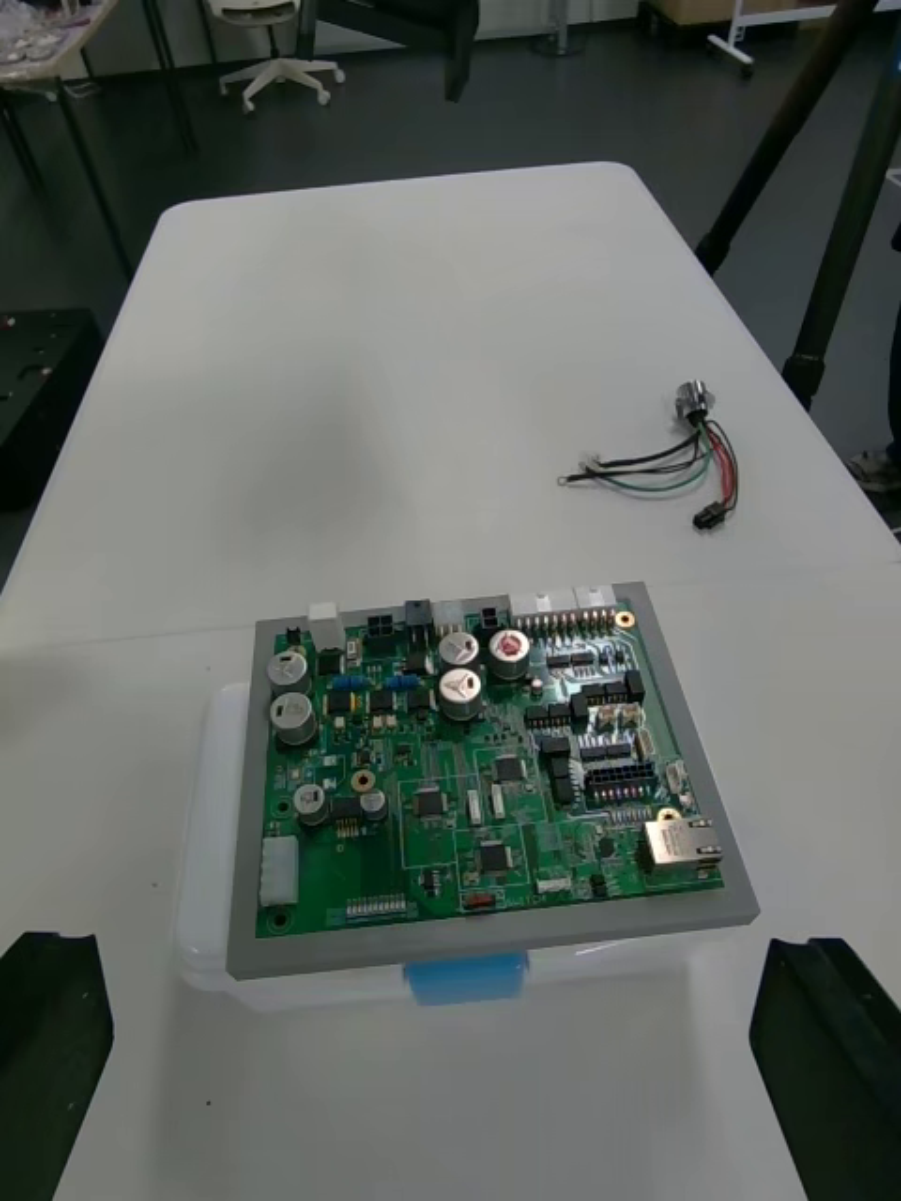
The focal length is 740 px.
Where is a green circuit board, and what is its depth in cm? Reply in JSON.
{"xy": [543, 794], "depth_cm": 29.5}
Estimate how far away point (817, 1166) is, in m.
0.084
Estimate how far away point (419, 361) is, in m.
0.788
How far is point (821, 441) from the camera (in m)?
0.667
